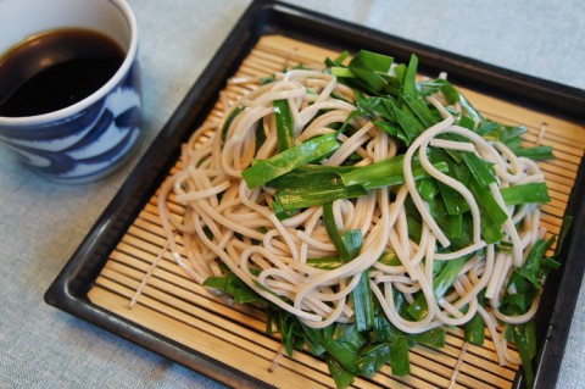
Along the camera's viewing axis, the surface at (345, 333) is 0.371 metres out.
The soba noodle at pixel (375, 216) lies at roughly 0.377 metres from the camera.
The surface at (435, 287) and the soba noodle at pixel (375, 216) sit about 0.042 metres from each other.
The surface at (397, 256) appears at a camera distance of 0.369 metres.
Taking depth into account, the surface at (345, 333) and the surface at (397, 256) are 0.043 metres apart.
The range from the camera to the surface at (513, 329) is 0.373 metres.
